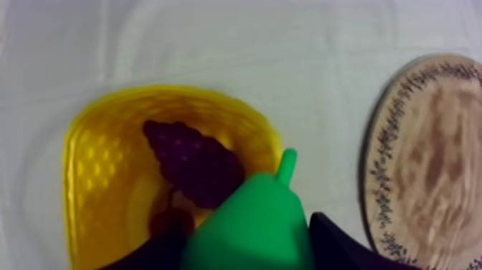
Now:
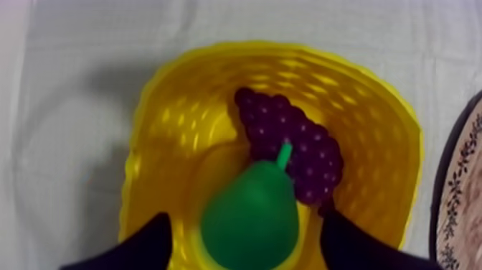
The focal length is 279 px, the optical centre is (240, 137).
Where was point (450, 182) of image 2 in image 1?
[372, 171]
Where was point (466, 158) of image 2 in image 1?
[389, 145]
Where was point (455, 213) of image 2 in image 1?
[387, 201]
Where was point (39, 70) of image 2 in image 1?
[7, 125]
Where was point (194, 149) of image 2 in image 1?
[122, 176]
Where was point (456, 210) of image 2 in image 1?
[388, 197]
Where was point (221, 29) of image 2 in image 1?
[136, 72]
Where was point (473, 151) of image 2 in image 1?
[396, 137]
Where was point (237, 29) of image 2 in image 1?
[148, 70]
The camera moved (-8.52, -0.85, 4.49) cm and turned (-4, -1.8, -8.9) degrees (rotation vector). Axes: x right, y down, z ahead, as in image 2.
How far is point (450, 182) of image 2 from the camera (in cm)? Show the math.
Match in image 1: (372, 171)
Lens distortion: too large to triangulate
Depth ≈ 25.1 cm
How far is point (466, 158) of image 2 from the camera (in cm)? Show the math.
Match in image 1: (389, 145)
Lens distortion: too large to triangulate
Depth ≈ 25.0 cm
